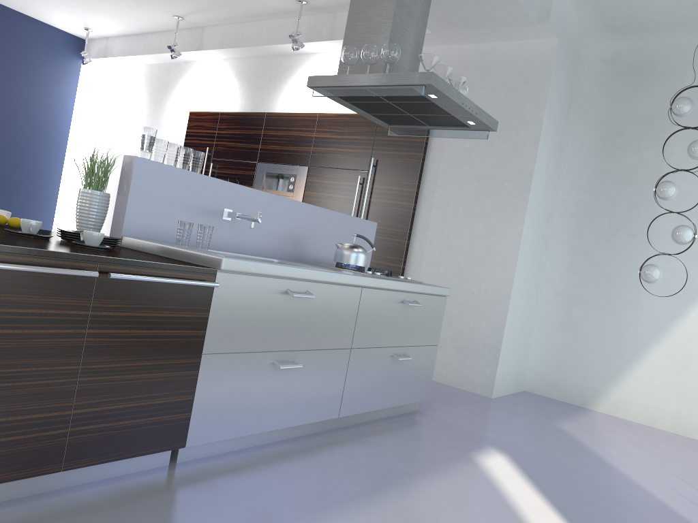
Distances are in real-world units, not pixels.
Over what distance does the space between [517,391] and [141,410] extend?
429cm

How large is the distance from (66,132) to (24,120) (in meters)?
0.62

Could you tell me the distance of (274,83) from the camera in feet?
23.6

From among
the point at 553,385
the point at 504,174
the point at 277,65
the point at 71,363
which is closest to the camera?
the point at 71,363

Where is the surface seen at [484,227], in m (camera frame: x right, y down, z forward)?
(1.23, -0.31, 5.49)

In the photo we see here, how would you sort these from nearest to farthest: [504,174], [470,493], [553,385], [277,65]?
[470,493], [504,174], [553,385], [277,65]

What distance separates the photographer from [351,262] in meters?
3.80

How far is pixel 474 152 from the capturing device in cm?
562

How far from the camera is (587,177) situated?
19.2 ft

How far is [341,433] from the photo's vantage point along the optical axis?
3.46 m

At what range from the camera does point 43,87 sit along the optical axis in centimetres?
874

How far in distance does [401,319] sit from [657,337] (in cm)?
287

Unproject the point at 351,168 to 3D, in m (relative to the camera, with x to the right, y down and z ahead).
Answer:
(0.03, -0.98, 6.34)

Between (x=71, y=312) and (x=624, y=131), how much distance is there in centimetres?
528

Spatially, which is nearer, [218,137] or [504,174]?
[504,174]

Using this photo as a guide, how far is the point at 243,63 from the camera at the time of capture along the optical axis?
754cm

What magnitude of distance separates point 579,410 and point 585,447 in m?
1.40

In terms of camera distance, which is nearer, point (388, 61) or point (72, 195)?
point (388, 61)

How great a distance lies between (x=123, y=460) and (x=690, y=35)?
5714 millimetres

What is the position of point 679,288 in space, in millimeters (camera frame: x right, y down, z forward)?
(2907, 237, 5311)

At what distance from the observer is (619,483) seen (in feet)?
11.4

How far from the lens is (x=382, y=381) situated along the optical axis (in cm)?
376

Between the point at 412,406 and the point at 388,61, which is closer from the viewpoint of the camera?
the point at 388,61
